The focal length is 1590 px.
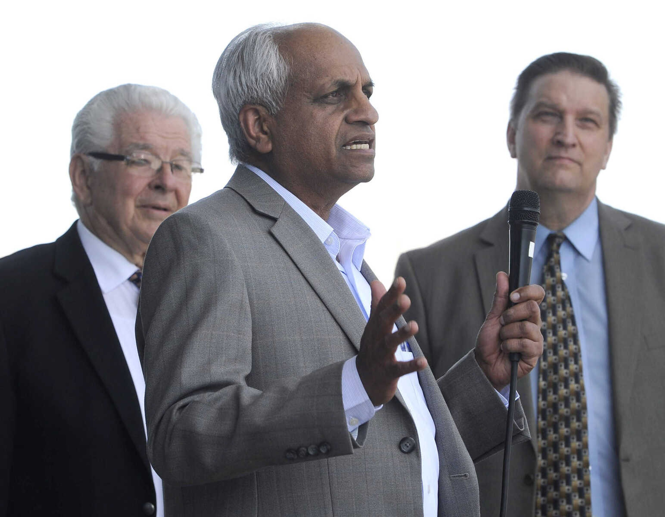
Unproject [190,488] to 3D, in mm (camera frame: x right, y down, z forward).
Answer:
(-296, 478, 3311)

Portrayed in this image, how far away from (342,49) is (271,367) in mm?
1084

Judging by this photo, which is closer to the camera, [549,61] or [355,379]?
[355,379]

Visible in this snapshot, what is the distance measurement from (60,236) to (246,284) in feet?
8.70

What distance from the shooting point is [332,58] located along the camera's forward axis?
3.94 metres

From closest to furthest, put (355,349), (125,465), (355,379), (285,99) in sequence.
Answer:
(355,379)
(355,349)
(285,99)
(125,465)

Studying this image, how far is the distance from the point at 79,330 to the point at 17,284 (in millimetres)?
307

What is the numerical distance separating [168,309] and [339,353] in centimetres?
39

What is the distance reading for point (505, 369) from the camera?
158 inches

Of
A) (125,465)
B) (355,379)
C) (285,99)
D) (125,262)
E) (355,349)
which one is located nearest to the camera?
(355,379)

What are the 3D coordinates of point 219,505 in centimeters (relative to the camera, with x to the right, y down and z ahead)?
(-23, 50, 318)

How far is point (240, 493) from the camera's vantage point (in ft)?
10.4

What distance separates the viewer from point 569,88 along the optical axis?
645 centimetres

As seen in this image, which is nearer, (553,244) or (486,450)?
(486,450)

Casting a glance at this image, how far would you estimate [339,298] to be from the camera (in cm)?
342

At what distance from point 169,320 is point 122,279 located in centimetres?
258

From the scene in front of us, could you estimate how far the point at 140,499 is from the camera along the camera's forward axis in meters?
4.78

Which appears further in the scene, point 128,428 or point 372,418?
point 128,428

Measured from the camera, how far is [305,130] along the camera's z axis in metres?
3.89

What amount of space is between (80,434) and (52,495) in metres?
0.20

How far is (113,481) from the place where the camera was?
476 cm

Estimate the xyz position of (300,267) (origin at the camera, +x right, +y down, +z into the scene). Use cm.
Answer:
(-7, 2, 345)

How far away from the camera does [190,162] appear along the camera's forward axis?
6.43m
